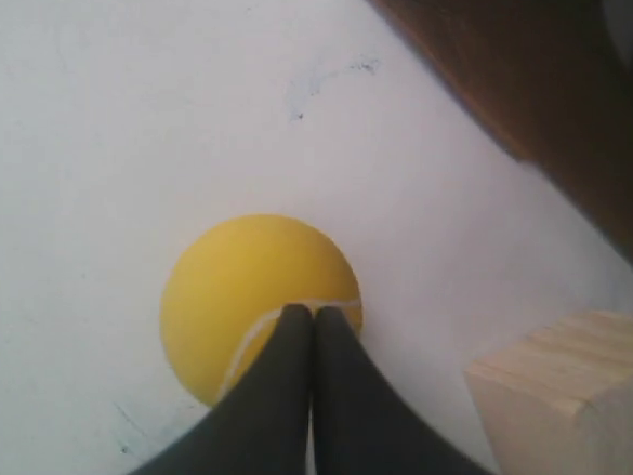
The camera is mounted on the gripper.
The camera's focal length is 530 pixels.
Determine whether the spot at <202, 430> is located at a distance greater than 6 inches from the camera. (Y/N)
N
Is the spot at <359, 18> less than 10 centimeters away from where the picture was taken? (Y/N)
N
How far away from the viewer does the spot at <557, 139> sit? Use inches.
8.6 inches
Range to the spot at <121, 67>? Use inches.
7.2 inches
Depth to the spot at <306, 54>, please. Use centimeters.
19.8 centimeters
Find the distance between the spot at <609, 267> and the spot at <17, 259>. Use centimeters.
22.1 centimeters
